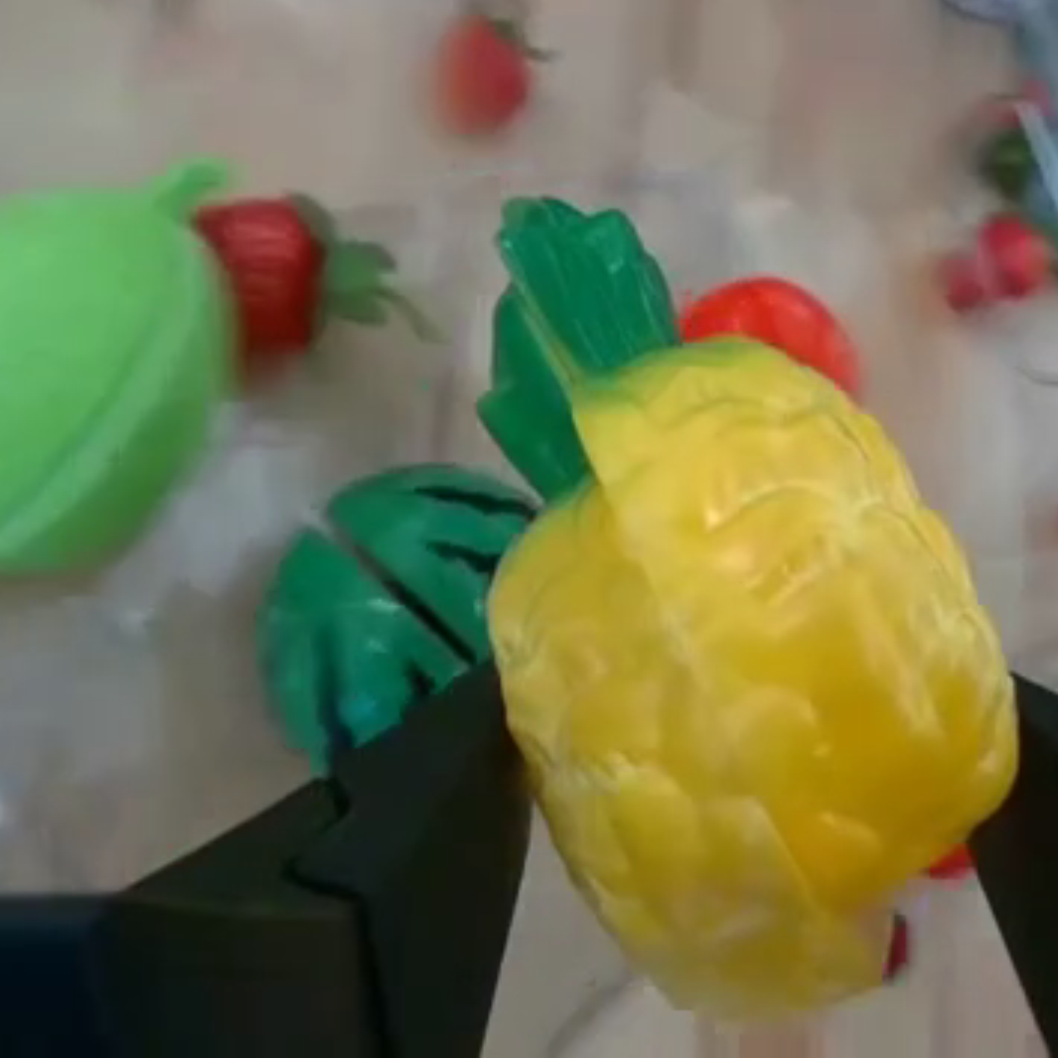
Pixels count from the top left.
If the arm drove the camera straight at either of the yellow toy pineapple or the strawberry at 308,272 at the same speed, which would leave less time to stop before impact? -> The yellow toy pineapple
If a vertical line swept across the image from left to right, which would it hit last: the strawberry at 308,272 or the yellow toy pineapple? -> The yellow toy pineapple
Swinging the camera left or right would put the strawberry at 308,272 closer to the centre of view. Which is it? -> Left
If a radar at the camera scanned the scene, which of the yellow toy pineapple or the strawberry at 308,272 would give the longer echo delay? -> The strawberry
If this photo were flipped top to bottom, which half would the yellow toy pineapple appear in, right or left? -> Right
